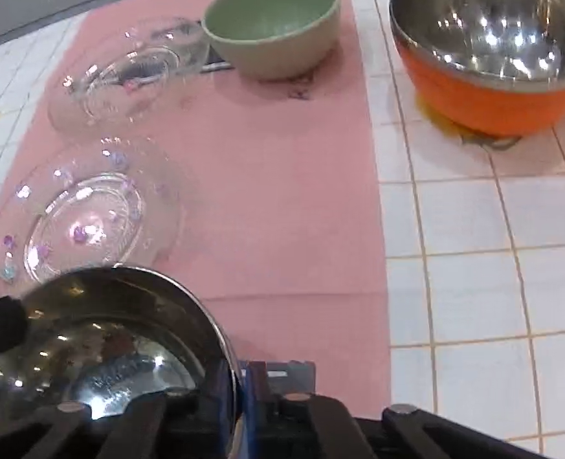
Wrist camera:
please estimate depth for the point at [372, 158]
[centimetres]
29.0 cm.

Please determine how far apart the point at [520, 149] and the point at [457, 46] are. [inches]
2.9 in.

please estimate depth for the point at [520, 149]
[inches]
10.7 in.

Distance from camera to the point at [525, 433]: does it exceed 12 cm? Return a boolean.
True

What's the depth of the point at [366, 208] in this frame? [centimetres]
27.1 cm.

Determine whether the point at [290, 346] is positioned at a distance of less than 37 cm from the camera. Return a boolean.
True

